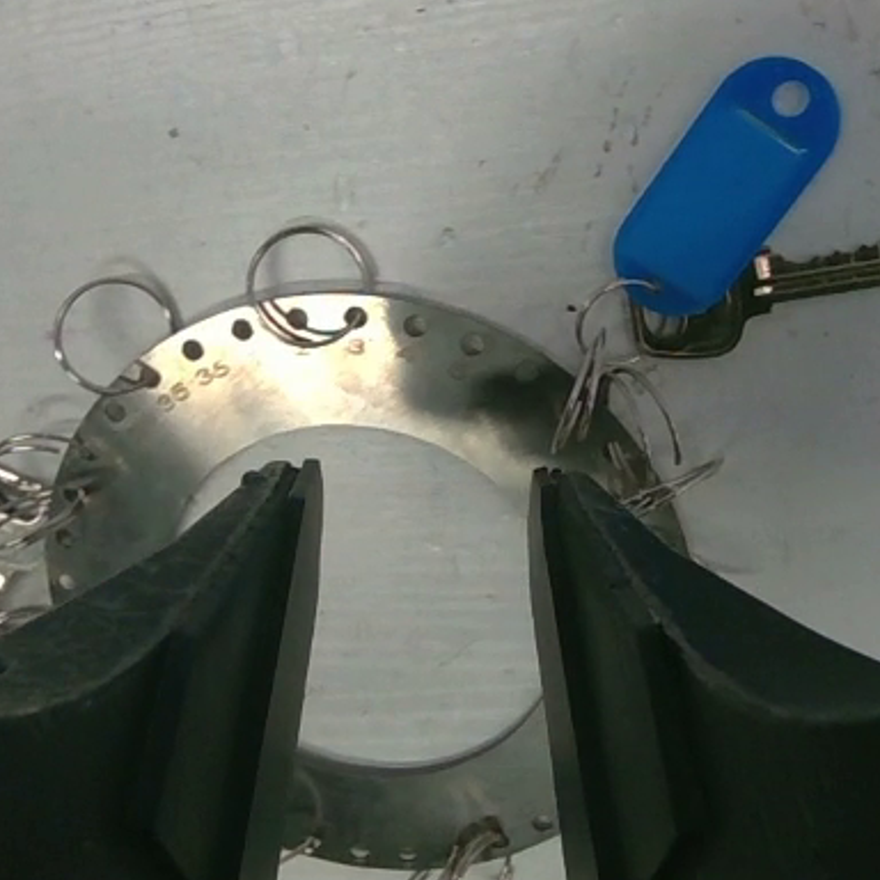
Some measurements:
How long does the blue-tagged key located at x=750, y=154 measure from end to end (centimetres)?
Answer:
Approximately 4.9 centimetres.
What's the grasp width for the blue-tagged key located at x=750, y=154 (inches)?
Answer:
Best guess: 0.8 inches.
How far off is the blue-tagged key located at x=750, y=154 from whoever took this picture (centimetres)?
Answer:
16.8 centimetres or so.
